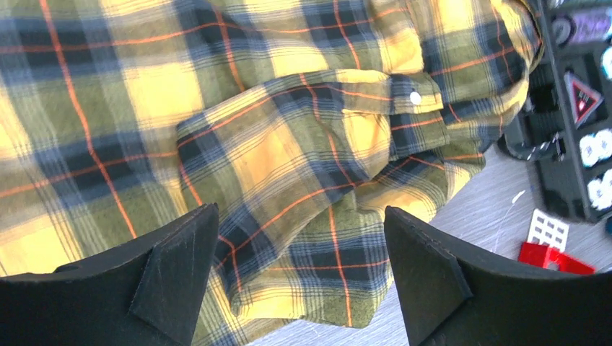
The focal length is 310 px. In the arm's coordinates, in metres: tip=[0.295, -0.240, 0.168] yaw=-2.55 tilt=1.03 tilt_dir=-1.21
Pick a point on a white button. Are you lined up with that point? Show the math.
White button: pixel (415, 96)
Spot straight below the gripper: (257, 211)
Error right in the image ~ 0.169 m
Error up in the image ~ 0.120 m
Image right, in the arm's axes = (cos(yaw), sin(yaw)) = (cos(-2.55), sin(-2.55)) = (-0.830, -0.558)
Image up, in the arm's axes = (-sin(yaw), cos(yaw)) = (0.558, -0.830)
Move = error right * image right + error up * image up = 0.169 * (-0.830, -0.558) + 0.120 * (0.558, -0.830) = (-0.073, -0.194) m
Goal = tip + move = (0.295, -0.240) + (-0.073, -0.194) = (0.222, -0.434) m
Distance to move = sqrt((-0.073)**2 + (-0.194)**2) = 0.207 m
Lined up (within 0.02 m)? 0.207 >= 0.02, so no
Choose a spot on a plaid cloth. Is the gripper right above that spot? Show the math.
Plaid cloth: pixel (307, 112)
Spot straight below the gripper: (257, 211)
Error right in the image ~ 0.042 m
Error up in the image ~ 0.085 m
Image right, in the arm's axes = (cos(yaw), sin(yaw)) = (cos(-2.55), sin(-2.55)) = (-0.830, -0.558)
Image up, in the arm's axes = (-sin(yaw), cos(yaw)) = (0.558, -0.830)
Move = error right * image right + error up * image up = 0.042 * (-0.830, -0.558) + 0.085 * (0.558, -0.830) = (0.013, -0.094) m
Goal = tip + move = (0.295, -0.240) + (0.013, -0.094) = (0.308, -0.334) m
Distance to move = sqrt(0.013**2 + (-0.094)**2) = 0.095 m
Lined up (within 0.02 m)? 0.095 >= 0.02, so no
